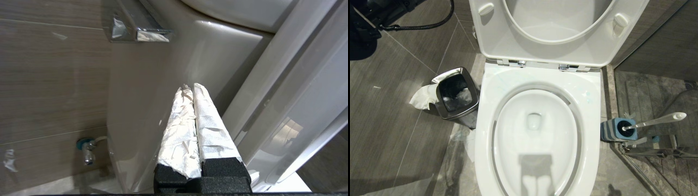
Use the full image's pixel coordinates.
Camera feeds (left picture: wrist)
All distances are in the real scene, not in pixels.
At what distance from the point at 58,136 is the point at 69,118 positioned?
81 millimetres

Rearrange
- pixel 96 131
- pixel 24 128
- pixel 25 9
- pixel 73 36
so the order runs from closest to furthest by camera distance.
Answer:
pixel 25 9
pixel 73 36
pixel 24 128
pixel 96 131

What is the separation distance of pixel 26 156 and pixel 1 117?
0.185 m

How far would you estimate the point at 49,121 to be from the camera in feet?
1.430

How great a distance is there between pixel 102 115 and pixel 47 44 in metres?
0.259

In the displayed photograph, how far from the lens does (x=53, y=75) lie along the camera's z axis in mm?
351

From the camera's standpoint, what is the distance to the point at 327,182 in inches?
40.04

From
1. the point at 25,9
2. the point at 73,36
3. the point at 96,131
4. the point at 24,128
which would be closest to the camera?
the point at 25,9

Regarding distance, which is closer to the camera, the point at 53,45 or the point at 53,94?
the point at 53,45

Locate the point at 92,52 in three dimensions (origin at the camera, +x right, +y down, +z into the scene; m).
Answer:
(-0.170, -0.103, 0.360)

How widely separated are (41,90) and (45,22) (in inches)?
6.05

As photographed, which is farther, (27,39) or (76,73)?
(76,73)

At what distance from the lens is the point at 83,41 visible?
1.097ft

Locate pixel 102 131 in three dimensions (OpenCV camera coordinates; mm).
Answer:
(-237, 96, 573)

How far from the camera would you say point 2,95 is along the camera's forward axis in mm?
330

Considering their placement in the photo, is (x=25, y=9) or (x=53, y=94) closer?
(x=25, y=9)

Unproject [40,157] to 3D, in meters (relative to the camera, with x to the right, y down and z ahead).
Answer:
(-0.403, 0.166, 0.522)

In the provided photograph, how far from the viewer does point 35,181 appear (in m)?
0.593

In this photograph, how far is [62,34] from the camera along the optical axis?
0.303 m

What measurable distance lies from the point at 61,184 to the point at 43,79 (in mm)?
477

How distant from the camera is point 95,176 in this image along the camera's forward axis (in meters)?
0.716

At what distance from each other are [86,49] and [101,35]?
0.134 feet

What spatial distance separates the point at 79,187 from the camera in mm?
659
